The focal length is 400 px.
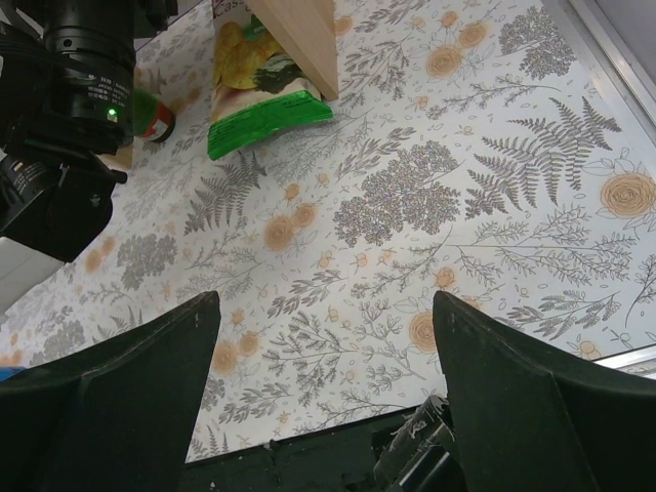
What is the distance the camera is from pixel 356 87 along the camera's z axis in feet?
1.645

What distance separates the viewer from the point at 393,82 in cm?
48.0

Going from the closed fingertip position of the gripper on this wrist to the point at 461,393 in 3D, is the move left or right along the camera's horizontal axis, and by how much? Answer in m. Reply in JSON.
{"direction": "right", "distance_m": 0.040}

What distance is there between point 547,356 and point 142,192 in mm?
666

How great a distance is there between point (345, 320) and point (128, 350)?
0.363m

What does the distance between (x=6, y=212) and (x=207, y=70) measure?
452 mm

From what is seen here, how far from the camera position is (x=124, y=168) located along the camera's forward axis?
26.43 inches

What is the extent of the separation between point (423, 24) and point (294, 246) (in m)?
0.308

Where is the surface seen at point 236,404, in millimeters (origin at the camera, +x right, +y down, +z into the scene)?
(-111, 185, 483)

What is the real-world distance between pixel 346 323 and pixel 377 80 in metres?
0.294

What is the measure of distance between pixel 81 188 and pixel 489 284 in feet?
1.158

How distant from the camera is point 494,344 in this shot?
9.4cm

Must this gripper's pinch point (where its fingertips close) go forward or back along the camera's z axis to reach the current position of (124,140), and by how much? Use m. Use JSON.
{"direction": "forward", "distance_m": 0.151}

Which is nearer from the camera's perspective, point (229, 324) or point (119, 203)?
point (229, 324)

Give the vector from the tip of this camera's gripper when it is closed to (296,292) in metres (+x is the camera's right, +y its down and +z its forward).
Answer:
(-0.036, 0.031, 0.329)

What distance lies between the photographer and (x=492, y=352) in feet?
0.309

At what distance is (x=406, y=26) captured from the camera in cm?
48.7

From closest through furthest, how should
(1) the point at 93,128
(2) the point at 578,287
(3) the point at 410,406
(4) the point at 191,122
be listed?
1. (1) the point at 93,128
2. (2) the point at 578,287
3. (3) the point at 410,406
4. (4) the point at 191,122

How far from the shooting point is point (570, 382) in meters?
0.069

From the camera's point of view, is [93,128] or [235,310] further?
[235,310]

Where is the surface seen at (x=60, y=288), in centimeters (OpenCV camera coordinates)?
(-46.3, 6.6, 68.9)

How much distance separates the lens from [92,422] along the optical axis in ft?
0.230

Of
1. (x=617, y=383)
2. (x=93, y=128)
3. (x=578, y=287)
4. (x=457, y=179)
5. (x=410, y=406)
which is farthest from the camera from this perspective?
(x=457, y=179)

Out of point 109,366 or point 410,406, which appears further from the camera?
point 410,406

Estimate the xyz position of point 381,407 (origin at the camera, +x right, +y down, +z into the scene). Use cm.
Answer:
(5.4, 15.9, 40.6)

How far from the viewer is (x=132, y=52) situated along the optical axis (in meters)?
0.299

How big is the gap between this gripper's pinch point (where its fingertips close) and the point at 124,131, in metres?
0.228
